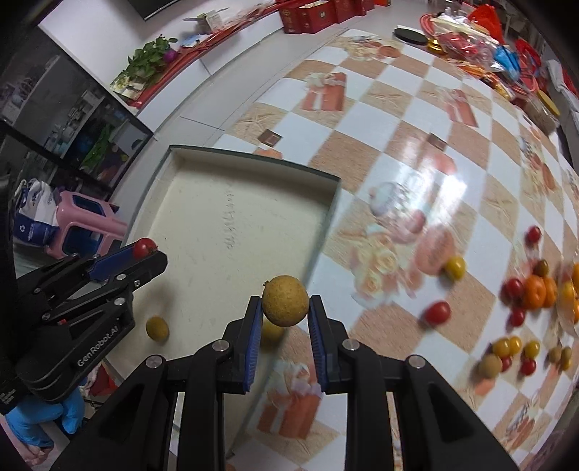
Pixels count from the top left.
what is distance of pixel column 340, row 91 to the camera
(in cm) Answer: 24.3 centimeters
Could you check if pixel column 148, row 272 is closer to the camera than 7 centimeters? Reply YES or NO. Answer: NO
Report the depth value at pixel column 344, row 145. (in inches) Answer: 8.8 inches
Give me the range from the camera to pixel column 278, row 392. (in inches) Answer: 7.0 inches
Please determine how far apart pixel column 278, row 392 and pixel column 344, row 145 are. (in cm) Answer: 26.4 centimeters
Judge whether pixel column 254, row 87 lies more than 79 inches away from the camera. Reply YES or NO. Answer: NO
